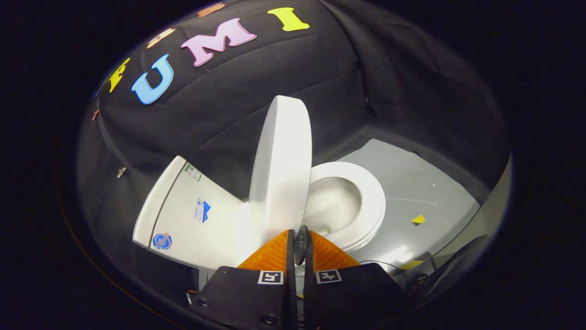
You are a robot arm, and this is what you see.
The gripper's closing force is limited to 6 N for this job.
Q1. From where this photo was taken, how far away is point (367, 120)?
A1. 94.7 centimeters.

Q2. Depth reading at point (392, 140)?
A2. 89.4 centimeters.

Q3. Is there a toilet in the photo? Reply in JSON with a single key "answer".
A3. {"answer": "yes"}

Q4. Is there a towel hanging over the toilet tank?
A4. No, there isn't.

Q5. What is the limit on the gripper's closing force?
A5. 6 N

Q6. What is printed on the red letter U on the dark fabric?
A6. The U is blue, and looks plain.

Q7. Would you say the tank @ (183, 211) or point (206, 118) is farther from the camera?
A7. Point (206, 118).

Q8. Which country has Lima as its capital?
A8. Lima is the capital of Peru.

